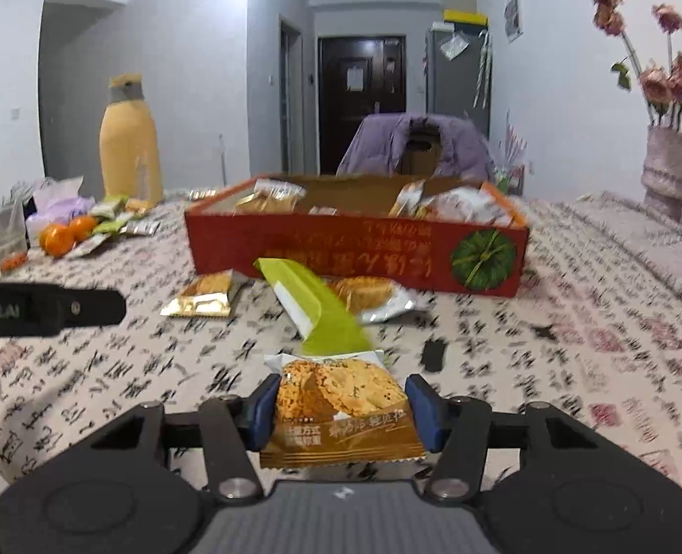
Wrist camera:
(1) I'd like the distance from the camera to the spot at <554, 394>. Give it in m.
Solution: About 0.193 m.
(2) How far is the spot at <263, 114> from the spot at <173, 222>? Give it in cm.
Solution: About 281.0 cm.
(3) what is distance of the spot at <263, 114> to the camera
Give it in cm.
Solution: About 299.3 cm.
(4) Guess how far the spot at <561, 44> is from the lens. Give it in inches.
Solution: About 46.3 in.
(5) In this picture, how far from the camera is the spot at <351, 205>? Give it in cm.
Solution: About 53.2 cm.
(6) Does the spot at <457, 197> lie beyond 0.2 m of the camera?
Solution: Yes.
